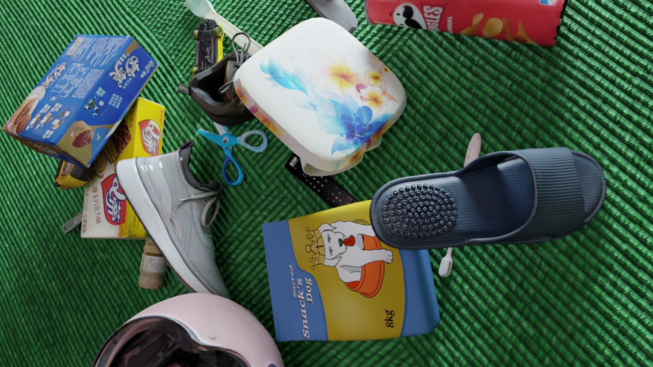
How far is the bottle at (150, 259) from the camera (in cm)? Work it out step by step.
Opposite edges: (149, 235), (140, 287)
True span parallel to the image plane ≈ 8.3 cm
Span in the image = √((149 - 140)² + (287 - 235)²) = 53 px
Focal length ≈ 470 px
Depth = focal length · true span / span in the image = 470 · 8.3 / 53 = 73.6 cm
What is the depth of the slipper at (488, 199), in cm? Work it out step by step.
Opposite edges: (370, 209), (606, 190)
True span parallel to the image plane ≈ 24.2 cm
Span in the image = √((606 - 370)² + (209 - 190)²) = 237 px
Depth = focal length · true span / span in the image = 470 · 24.2 / 237 = 48.0 cm
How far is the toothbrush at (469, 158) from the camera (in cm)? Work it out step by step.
Opposite edges: (477, 133), (442, 276)
True span parallel to the image plane ≈ 18.0 cm
Span in the image = √((477 - 442)² + (276 - 133)²) = 147 px
Depth = focal length · true span / span in the image = 470 · 18.0 / 147 = 57.6 cm
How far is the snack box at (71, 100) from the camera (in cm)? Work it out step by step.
Opposite edges: (131, 36), (39, 152)
True span parallel to the image plane ≈ 23.4 cm
Span in the image = √((131 - 39)² + (152 - 36)²) = 148 px
Depth = focal length · true span / span in the image = 470 · 23.4 / 148 = 74.3 cm
